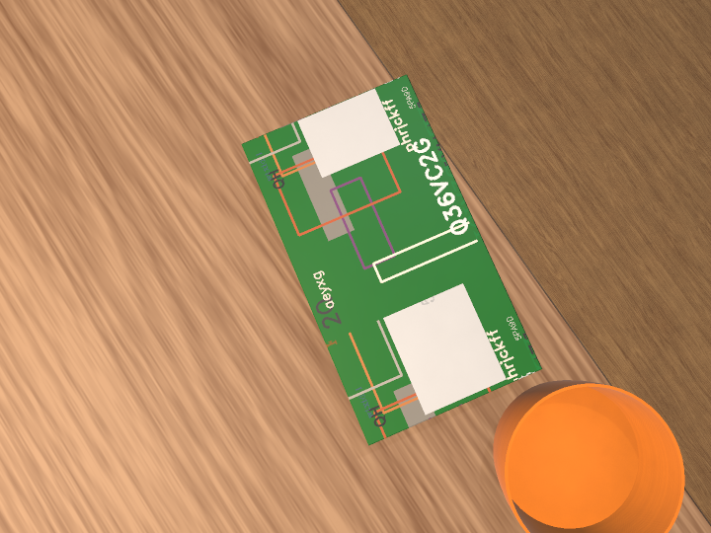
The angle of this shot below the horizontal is 85 deg.
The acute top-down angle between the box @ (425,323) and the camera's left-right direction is 67 deg.
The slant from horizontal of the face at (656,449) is 84 deg.
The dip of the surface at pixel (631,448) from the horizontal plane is 0 deg.
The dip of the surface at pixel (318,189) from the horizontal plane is 0 deg.
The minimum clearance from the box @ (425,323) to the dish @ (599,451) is 1.9 cm.
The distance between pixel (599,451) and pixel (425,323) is 18.5 cm.
